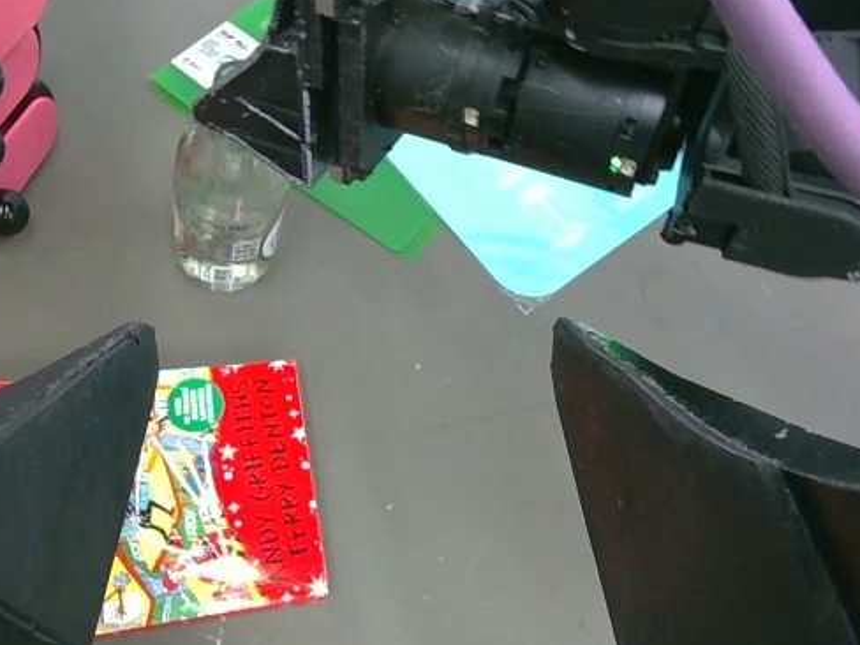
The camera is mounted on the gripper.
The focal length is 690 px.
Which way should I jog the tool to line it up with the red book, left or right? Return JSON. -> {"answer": "left"}
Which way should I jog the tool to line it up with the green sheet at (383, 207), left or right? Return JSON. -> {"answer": "right"}
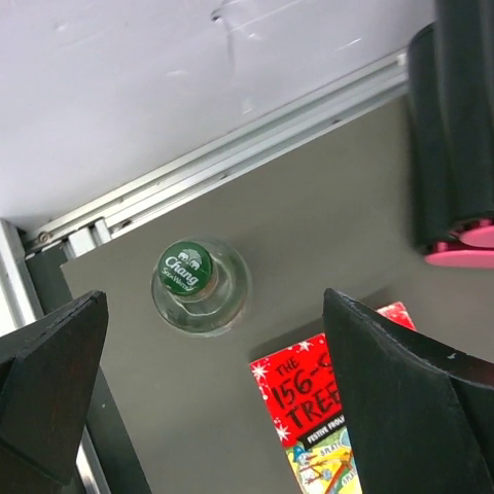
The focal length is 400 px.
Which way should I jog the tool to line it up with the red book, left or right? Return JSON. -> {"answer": "right"}
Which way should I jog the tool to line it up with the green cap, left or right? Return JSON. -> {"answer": "left"}
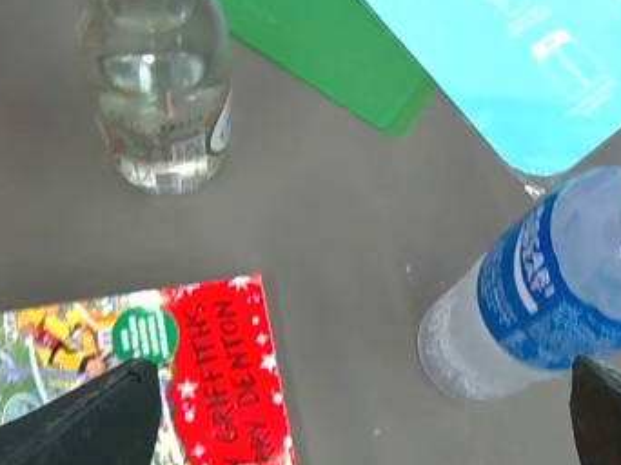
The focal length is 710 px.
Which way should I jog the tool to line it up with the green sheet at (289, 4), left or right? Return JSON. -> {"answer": "left"}
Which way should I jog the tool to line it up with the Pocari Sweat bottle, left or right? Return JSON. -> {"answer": "right"}
